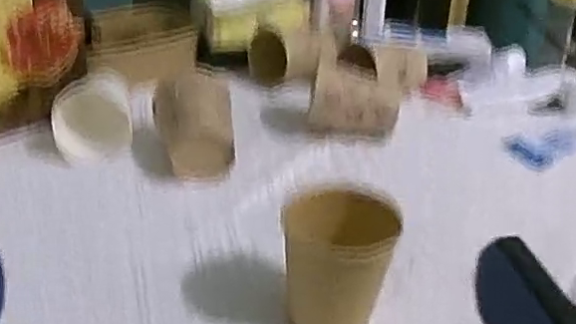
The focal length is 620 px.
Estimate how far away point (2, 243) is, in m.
0.43
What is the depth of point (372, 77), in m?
0.59
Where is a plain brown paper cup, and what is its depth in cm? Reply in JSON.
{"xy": [280, 54], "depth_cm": 71.3}
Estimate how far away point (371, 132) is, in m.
0.59
